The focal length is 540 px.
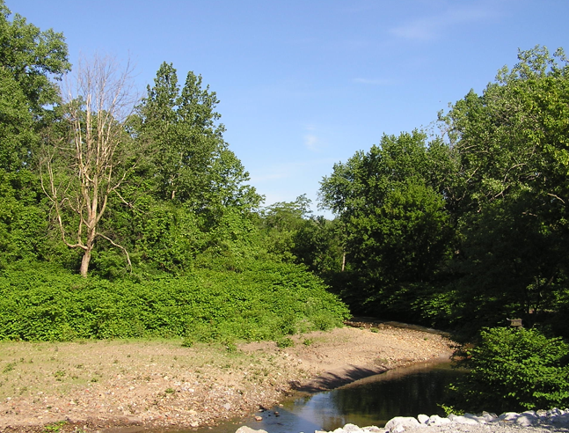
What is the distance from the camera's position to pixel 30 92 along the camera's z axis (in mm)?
35844

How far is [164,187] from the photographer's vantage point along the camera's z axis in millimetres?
36531

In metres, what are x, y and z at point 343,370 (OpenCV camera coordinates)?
(2.33, 6.08, 21.28)

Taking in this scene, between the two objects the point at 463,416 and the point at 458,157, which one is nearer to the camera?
the point at 463,416

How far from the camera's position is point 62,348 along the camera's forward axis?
702 inches

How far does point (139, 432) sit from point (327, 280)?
105 ft

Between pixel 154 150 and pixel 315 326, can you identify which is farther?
pixel 154 150

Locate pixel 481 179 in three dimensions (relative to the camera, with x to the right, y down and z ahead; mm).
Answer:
(12618, -2394, 34406)

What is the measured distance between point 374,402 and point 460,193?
80.7 feet

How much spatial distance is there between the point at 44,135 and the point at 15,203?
27.6ft

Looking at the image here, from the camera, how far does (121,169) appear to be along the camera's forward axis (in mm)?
28016

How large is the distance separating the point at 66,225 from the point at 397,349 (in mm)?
17659

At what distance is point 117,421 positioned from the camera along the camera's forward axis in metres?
13.2

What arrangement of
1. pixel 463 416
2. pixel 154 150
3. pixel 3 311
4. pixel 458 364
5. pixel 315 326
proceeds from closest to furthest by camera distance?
pixel 463 416 → pixel 458 364 → pixel 3 311 → pixel 315 326 → pixel 154 150

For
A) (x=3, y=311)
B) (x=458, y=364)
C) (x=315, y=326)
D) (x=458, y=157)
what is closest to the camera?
(x=458, y=364)

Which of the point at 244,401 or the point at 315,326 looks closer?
the point at 244,401

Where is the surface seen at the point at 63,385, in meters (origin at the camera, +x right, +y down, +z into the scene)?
(-5.95, 4.54, 14.48)

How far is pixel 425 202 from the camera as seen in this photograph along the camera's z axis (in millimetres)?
36812

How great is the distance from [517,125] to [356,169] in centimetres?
2057

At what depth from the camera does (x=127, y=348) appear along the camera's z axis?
18484 mm

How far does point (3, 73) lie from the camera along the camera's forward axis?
108ft

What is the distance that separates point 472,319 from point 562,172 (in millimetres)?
5455

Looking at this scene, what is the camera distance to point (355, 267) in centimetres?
4103
